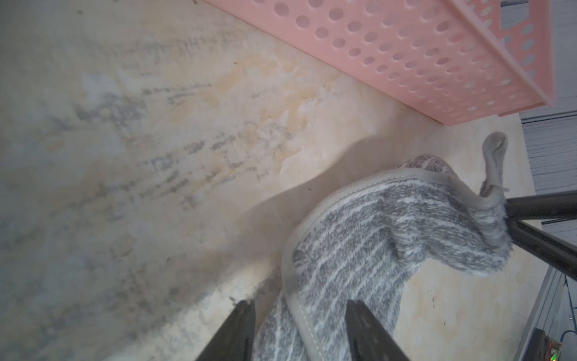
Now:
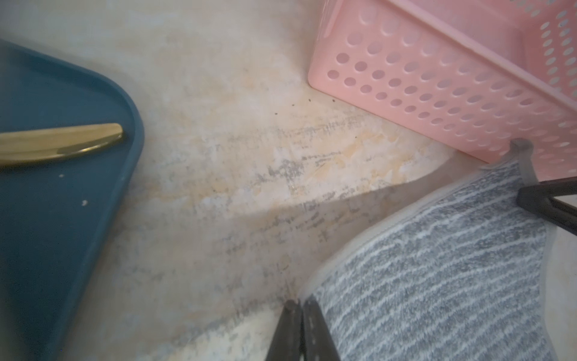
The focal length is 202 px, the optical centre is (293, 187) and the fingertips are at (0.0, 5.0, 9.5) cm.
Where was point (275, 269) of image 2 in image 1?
[108, 257]
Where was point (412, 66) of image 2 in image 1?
out of view
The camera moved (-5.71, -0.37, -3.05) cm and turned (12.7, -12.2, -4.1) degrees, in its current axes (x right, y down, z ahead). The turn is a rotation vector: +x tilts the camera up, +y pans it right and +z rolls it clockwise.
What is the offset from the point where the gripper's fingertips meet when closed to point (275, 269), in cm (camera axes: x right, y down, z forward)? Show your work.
Same point in image 1: (108, 257)
Lens distortion: small
Corrected for the turn = (108, 257) rotated by (-12.7, 12.2, 4.1) degrees = (158, 284)
Disparity in x = 158 - 275 = -117 px
Pixels from centre = 158 - 293 = -135 px
Depth = (focal length · move right - pixels from centre · move ahead) / disparity = (202 · (-5.71) - (-135) · (-3.05)) / (-117) = (-1153.42 - 411.75) / (-117) = -1565.17 / (-117) = 13.4 cm
Right of the camera ≈ -1.2 cm
Down from the camera ≈ 5.0 cm
From the fingertips = (right, down, depth) - fingertips = (-1.2, 5.0, 13.4) - (0.0, 5.0, 9.5) = (-1.2, 0.0, 3.9) cm
Would the fingertips close on that exact spot? no
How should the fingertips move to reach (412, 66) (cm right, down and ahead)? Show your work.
Same point in image 1: out of view, so can't triangulate
Depth by eye ≈ 13.2 cm
Right of the camera ≈ 7.8 cm
Down from the camera ≈ -7.4 cm
From the fingertips = (right, down, depth) - fingertips = (7.8, -7.4, 13.2) - (0.0, 5.0, 9.5) = (7.8, -12.4, 3.7) cm
Would the fingertips close on that exact spot? no
